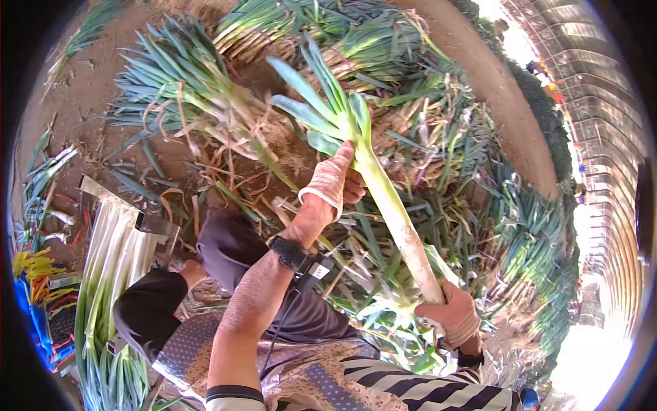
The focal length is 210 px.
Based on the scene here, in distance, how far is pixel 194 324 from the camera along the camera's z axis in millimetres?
329

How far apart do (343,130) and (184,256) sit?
0.616 m

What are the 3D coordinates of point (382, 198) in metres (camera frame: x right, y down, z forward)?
(0.073, -0.018, 0.292)

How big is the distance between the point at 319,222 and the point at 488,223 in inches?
57.75

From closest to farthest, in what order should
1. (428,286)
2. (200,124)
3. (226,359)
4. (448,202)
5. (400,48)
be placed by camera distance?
(226,359) < (428,286) < (200,124) < (400,48) < (448,202)

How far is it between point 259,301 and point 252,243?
94 millimetres

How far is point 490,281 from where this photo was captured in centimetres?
112.8

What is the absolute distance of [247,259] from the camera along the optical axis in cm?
30.3

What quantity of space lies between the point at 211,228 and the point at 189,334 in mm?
249

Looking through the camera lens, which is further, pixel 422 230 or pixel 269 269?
pixel 422 230

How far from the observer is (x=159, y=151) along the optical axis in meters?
0.594

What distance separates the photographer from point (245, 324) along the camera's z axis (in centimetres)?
23.7

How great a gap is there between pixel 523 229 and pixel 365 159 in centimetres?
155.6

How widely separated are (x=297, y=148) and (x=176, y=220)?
1.747 ft

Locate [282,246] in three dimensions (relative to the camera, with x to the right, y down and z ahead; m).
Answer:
(-0.066, 0.047, 0.278)

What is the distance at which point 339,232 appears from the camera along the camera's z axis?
0.779 metres

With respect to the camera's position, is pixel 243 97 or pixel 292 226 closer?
pixel 292 226

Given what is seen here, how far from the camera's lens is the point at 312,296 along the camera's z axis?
345 mm

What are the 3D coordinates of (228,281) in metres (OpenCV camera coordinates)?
(-0.157, 0.108, 0.285)

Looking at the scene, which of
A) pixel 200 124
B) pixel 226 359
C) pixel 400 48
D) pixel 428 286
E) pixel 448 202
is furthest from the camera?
pixel 448 202

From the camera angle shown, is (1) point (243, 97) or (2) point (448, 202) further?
(2) point (448, 202)

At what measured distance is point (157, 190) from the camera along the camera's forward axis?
23.09 inches

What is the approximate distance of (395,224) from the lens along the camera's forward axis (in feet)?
0.936
